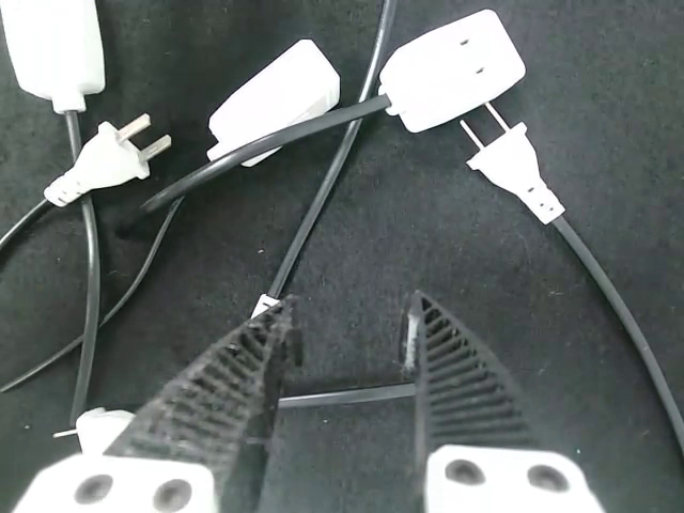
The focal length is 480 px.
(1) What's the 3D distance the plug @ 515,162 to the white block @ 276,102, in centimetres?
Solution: That's roughly 9.4 cm.
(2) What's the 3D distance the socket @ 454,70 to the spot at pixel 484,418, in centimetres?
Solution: That's roughly 12.8 cm.
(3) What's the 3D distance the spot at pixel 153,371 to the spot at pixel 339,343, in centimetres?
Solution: That's roughly 7.6 cm.
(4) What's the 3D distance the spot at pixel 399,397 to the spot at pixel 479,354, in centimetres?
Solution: That's roughly 9.2 cm.
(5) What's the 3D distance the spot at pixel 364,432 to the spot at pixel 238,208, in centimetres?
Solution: That's roughly 10.4 cm.
